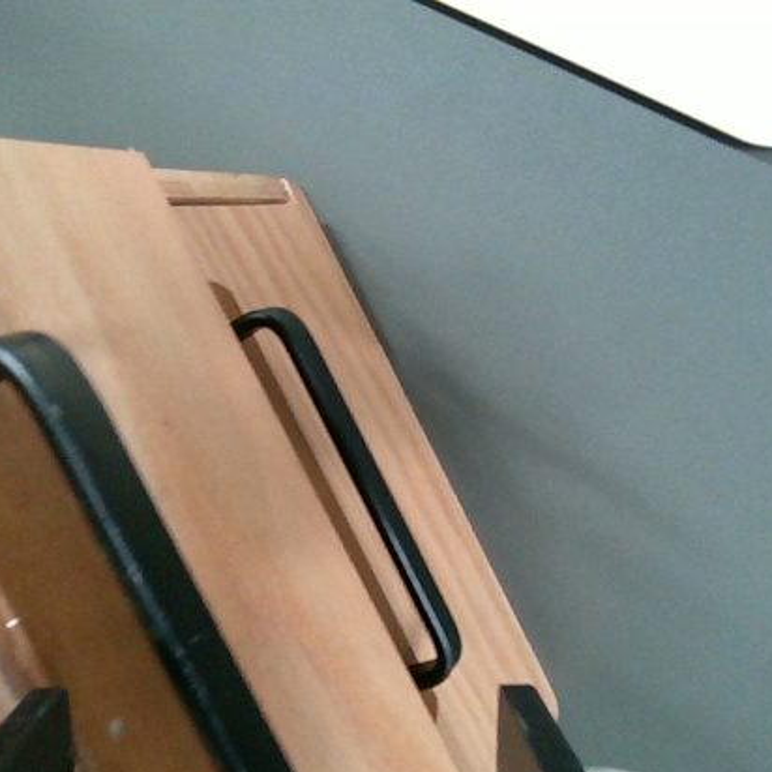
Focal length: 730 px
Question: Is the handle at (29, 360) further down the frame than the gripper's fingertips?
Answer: No.

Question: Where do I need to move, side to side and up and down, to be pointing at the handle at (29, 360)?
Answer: 1.8 inches left and 2.8 inches up to line up with the handle at (29, 360).

